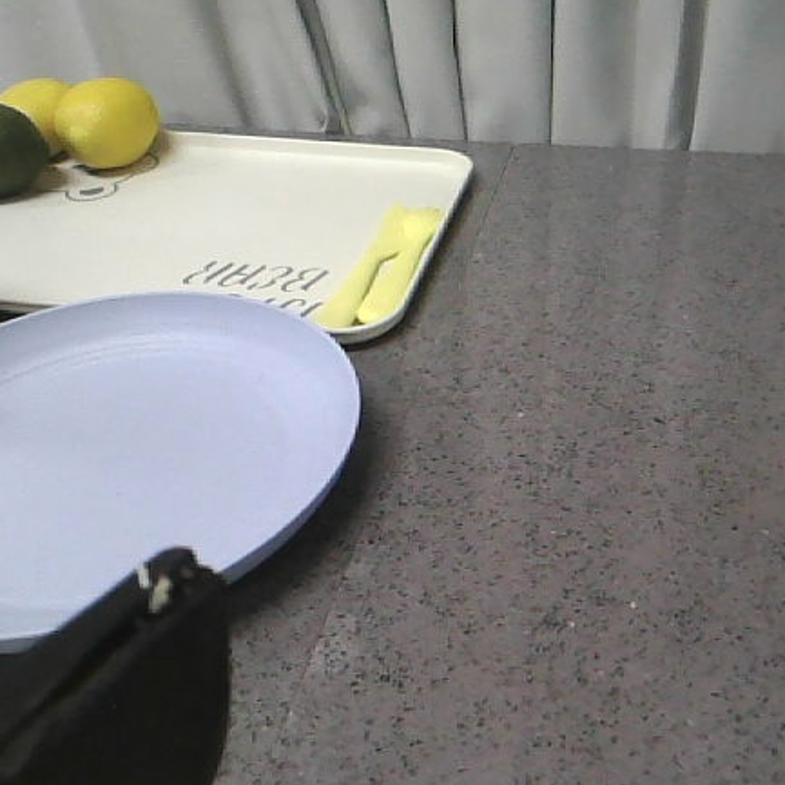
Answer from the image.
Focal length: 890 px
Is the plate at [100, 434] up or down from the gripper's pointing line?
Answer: down
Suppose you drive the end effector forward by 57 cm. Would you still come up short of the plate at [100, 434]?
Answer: no
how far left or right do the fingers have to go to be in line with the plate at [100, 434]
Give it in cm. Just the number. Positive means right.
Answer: -18.7
